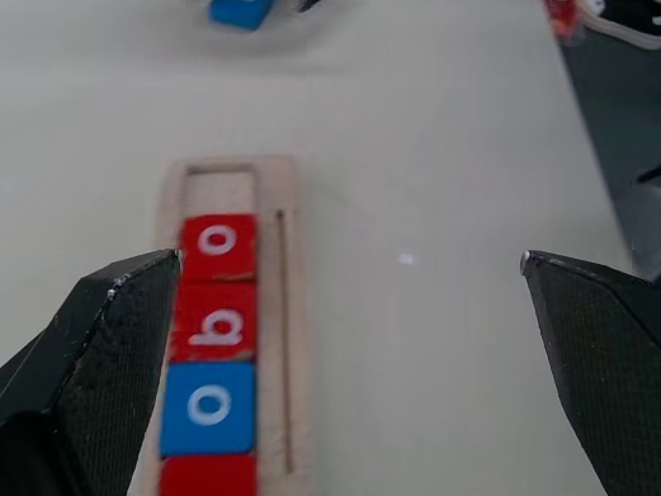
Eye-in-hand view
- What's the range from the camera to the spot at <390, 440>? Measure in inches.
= 6.9
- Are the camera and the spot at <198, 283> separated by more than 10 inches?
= no
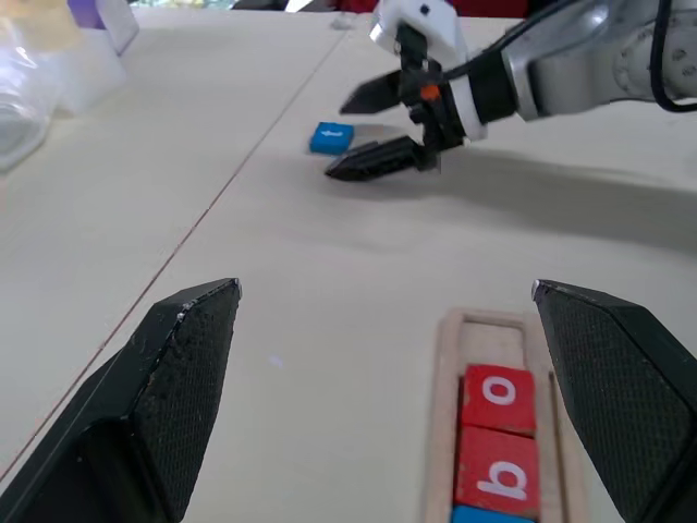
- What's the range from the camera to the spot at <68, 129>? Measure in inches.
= 15.4
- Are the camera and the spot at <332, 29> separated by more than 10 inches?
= yes
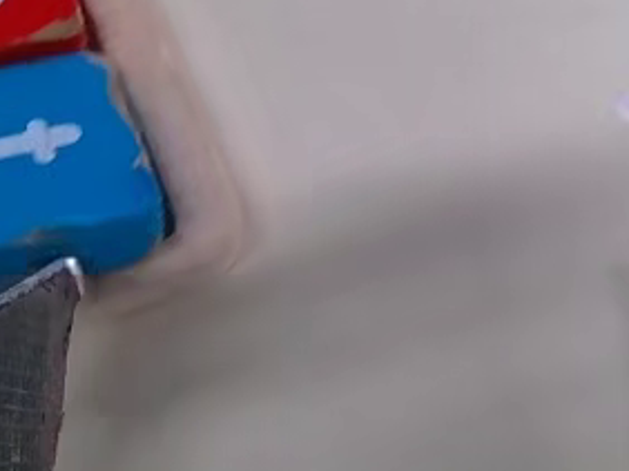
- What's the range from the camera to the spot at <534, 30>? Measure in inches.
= 5.5
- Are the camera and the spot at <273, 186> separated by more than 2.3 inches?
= yes
